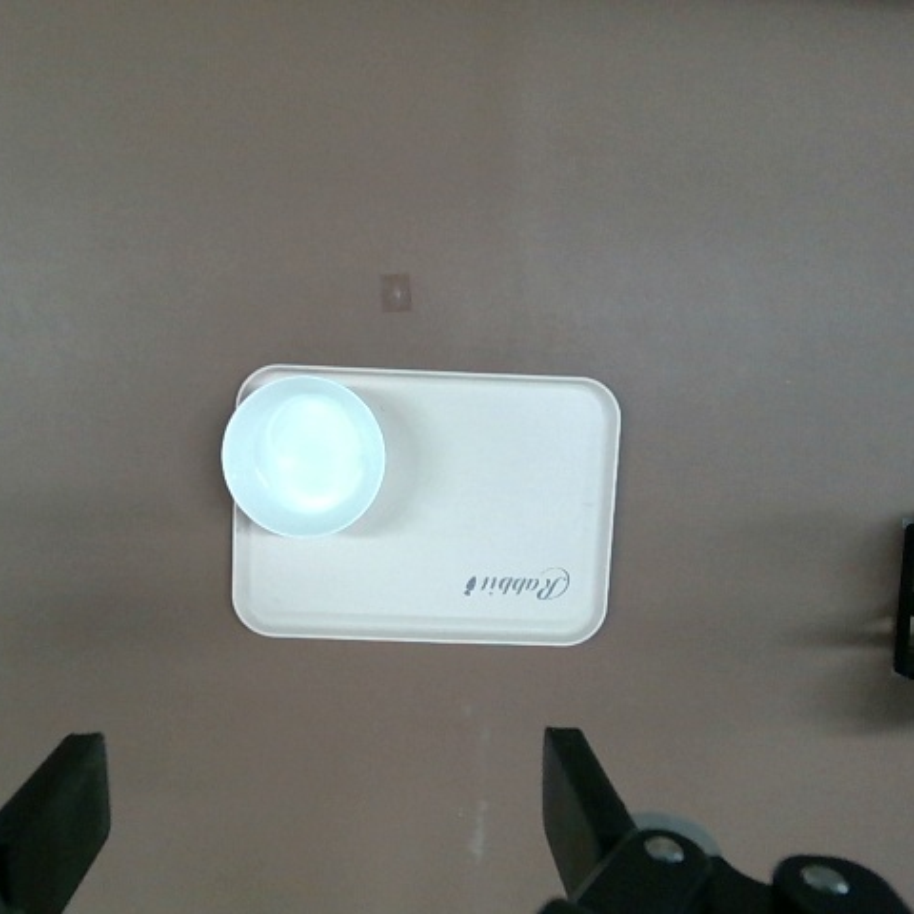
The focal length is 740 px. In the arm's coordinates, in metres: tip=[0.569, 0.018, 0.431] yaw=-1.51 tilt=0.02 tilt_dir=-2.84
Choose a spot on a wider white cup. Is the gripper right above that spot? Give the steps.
Wider white cup: pixel (303, 448)
Going straight down, the gripper lands at: (359, 490)
Error right in the image ~ -0.043 m
Error up in the image ~ 0.032 m
Image right, in the arm's axes = (cos(yaw), sin(yaw)) = (cos(-1.51), sin(-1.51)) = (0.061, -0.998)
Image up, in the arm's axes = (-sin(yaw), cos(yaw)) = (0.998, 0.061)
Move = error right * image right + error up * image up = -0.043 * (0.061, -0.998) + 0.032 * (0.998, 0.061) = (0.029, 0.045) m
New position = tip + move = (0.569, 0.018) + (0.029, 0.045) = (0.598, 0.063) m
Distance to move = sqrt(0.029**2 + 0.045**2) = 0.054 m
Lined up (within 0.02 m)? 0.054 >= 0.02, so no
